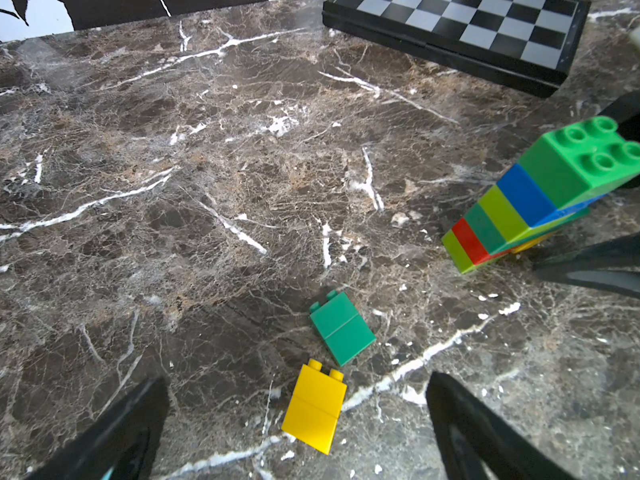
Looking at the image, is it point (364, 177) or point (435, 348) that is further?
point (364, 177)

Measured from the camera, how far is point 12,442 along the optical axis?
0.170 m

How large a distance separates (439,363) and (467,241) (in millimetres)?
86

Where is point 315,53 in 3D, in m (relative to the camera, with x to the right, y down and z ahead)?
(-0.007, -0.227, 0.345)

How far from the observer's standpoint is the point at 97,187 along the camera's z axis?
10.00 inches

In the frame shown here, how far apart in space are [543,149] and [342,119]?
0.196 meters

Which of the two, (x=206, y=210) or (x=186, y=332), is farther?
(x=206, y=210)

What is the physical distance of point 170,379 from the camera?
19.1 centimetres

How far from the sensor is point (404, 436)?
0.614 ft

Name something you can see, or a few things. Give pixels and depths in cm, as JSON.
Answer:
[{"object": "yellow brick", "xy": [313, 412], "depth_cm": 17.5}]

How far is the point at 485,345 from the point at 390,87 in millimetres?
266

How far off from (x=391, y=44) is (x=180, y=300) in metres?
0.371

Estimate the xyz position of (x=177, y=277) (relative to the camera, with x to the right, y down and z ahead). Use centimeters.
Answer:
(-12.4, 3.0, 22.1)

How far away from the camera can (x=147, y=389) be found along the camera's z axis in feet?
0.264

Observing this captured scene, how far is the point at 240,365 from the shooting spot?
198mm

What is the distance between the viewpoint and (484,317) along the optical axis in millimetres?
221

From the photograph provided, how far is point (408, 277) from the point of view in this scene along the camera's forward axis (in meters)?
0.231

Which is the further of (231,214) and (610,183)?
(231,214)
